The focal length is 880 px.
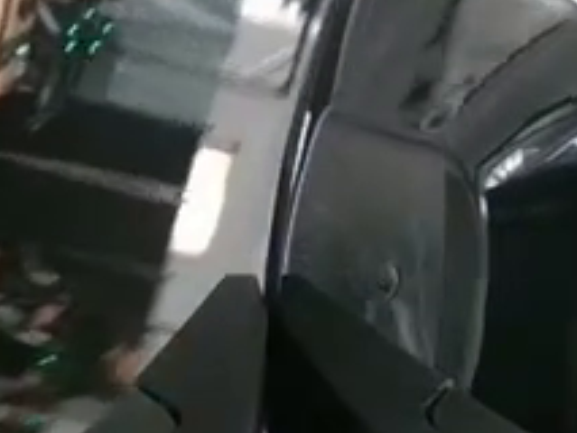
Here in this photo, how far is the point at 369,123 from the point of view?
0.127 m

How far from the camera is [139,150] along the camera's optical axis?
4821 mm

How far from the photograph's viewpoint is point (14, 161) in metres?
4.825

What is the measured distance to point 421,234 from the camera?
0.135 m

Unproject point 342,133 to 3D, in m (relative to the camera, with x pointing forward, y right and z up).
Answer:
(0.123, 0.007, 0.012)

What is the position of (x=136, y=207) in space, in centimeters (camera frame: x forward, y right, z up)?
(488.6, -86.3, 5.5)

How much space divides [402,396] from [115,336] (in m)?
4.413

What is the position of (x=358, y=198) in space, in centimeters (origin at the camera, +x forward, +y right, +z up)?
(12.5, 0.9, 0.3)

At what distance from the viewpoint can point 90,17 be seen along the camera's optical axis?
3400 mm

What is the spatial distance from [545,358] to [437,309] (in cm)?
2.4

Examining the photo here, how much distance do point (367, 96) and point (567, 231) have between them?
4.6 cm

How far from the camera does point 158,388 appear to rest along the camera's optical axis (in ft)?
0.245

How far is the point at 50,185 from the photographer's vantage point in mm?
4851

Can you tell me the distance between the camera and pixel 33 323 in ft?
12.726

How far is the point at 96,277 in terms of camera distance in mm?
4912
